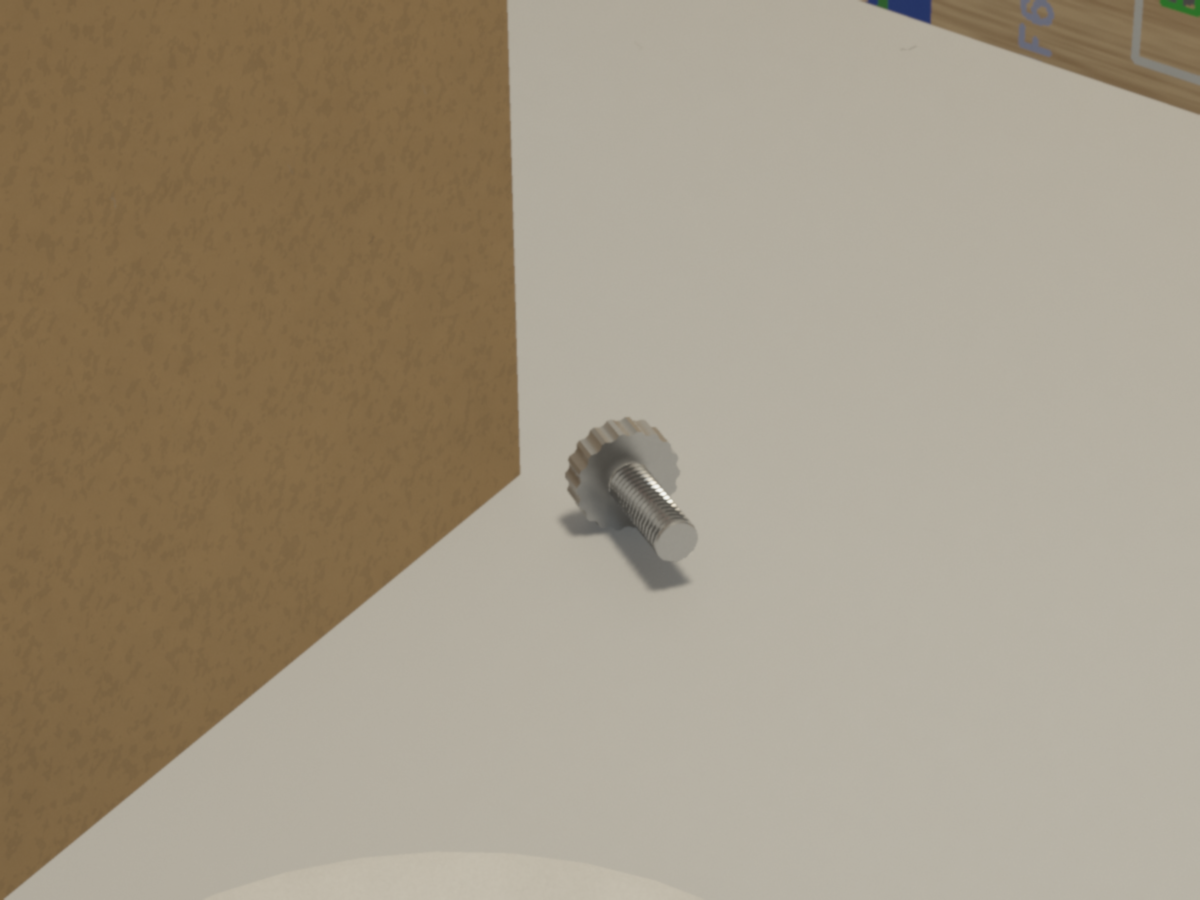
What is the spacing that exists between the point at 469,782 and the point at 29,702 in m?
0.089

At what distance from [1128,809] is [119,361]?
20.8cm

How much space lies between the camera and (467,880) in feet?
2.006

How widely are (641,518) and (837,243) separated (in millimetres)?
161

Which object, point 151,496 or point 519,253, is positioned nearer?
point 151,496

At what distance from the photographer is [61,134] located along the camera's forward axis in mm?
590

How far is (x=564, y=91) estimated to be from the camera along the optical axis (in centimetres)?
94.1

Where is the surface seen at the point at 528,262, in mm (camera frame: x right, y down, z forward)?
(-18, -46, 853)

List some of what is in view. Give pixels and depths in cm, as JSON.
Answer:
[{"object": "bolt", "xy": [631, 485], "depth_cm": 72.8}]

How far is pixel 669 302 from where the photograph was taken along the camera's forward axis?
2.734 feet

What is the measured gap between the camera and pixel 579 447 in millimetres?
734

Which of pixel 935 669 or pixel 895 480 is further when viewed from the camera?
pixel 895 480

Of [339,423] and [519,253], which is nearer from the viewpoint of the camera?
[339,423]

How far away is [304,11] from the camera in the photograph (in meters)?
0.644

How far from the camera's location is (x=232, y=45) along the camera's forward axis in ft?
2.056

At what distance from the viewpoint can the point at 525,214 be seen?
34.48 inches

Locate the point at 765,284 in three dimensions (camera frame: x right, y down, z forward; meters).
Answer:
(0.040, -0.040, 0.841)

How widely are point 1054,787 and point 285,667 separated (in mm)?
157
